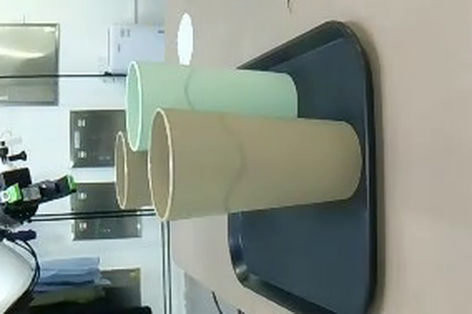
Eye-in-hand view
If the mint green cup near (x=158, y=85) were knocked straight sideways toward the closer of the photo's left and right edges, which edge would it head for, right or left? Left.
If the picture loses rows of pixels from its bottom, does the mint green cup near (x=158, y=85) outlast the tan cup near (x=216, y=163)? Yes.
